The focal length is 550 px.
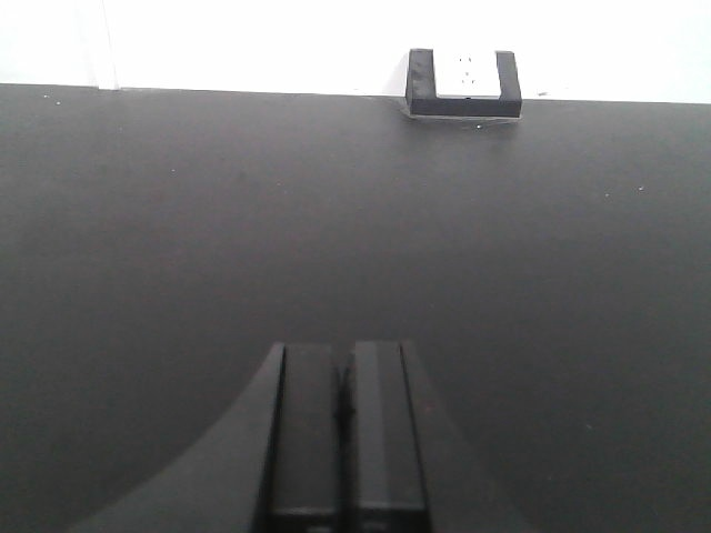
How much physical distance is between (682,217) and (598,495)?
34.3 cm

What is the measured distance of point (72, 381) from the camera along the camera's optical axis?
0.307m

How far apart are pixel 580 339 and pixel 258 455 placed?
1.054 ft

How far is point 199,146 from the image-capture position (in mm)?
618

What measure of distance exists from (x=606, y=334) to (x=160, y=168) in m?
0.435

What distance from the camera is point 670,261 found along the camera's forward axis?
436 mm

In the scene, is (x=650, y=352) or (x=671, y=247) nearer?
(x=650, y=352)

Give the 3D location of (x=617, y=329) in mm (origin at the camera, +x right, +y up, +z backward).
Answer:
(181, -57, -362)

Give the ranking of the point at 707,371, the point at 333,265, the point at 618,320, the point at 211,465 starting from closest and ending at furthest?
the point at 211,465 < the point at 707,371 < the point at 618,320 < the point at 333,265

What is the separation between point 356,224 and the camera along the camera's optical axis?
0.474m

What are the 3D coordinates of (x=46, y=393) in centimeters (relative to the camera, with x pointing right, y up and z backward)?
(-16.1, -8.2, -29.9)

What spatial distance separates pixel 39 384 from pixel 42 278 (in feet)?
0.366

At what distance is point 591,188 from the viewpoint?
555 millimetres

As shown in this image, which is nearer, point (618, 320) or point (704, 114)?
point (618, 320)

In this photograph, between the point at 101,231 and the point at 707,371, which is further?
the point at 101,231

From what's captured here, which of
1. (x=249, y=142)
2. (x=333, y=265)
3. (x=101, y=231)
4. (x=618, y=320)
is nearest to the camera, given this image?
(x=618, y=320)

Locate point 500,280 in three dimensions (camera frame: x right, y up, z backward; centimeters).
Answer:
(11.8, -2.8, -40.9)

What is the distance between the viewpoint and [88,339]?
338 mm

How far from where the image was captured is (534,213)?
503 mm

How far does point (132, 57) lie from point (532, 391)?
0.699 metres

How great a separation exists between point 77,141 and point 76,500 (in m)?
0.468

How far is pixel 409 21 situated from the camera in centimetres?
75.3

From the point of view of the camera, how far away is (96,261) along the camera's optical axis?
0.411 metres
